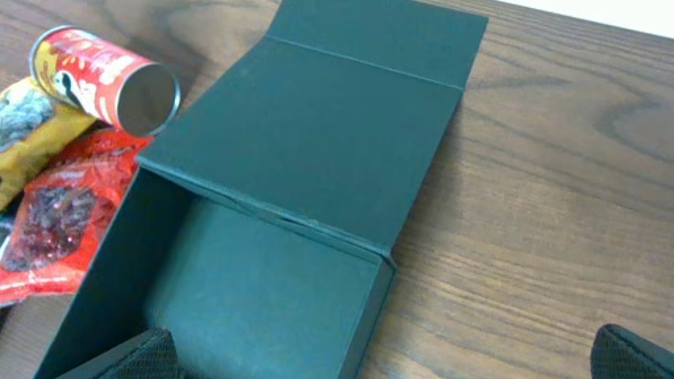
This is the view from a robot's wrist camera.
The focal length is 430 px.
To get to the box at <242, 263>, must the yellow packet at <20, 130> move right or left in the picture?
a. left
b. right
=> b
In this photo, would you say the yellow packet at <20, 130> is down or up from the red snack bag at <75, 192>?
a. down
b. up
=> b
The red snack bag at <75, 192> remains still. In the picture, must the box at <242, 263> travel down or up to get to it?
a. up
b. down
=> a
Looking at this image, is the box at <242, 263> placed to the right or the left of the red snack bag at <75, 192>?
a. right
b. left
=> a
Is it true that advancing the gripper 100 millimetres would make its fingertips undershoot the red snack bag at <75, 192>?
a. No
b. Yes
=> b
